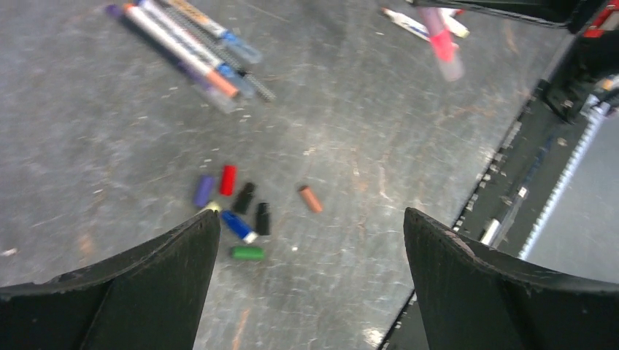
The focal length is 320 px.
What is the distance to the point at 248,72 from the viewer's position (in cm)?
32.3

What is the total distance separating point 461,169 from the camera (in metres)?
0.411

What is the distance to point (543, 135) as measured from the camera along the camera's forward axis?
1.478 ft

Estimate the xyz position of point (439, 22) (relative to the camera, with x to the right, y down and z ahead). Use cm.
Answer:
(7.3, -8.9, 18.2)

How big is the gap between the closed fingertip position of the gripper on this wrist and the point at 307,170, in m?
0.203

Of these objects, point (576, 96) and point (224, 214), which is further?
point (576, 96)

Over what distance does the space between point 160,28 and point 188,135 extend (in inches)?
4.07

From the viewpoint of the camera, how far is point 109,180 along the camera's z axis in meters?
0.294

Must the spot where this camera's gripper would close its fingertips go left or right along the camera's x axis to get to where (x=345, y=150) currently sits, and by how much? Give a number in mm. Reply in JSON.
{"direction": "right", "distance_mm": 38}

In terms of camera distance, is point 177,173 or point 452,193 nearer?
point 177,173

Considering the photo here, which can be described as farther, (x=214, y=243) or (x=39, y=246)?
(x=39, y=246)

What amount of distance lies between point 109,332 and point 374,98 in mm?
347

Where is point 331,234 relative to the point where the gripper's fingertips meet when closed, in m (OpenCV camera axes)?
(0.022, 0.048, 0.212)

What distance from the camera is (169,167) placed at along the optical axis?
30.9 centimetres

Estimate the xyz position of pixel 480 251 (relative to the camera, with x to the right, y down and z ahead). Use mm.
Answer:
(49, 22, 93)

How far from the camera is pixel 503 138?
0.431m

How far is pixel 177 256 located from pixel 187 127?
238mm

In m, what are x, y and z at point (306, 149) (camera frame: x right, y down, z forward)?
(-0.008, -0.030, 0.350)

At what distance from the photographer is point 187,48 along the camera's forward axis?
302 mm

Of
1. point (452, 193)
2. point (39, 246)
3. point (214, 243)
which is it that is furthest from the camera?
point (452, 193)

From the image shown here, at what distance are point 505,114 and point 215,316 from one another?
0.444 meters

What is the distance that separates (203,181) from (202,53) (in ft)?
0.410

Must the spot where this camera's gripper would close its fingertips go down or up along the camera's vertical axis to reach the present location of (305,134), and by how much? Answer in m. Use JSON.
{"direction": "up", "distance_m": 0.064}

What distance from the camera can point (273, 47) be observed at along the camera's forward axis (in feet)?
1.101

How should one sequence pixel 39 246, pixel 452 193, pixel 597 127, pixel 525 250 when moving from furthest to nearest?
pixel 597 127, pixel 525 250, pixel 452 193, pixel 39 246

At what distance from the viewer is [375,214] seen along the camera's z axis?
14.81 inches

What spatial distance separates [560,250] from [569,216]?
53 millimetres
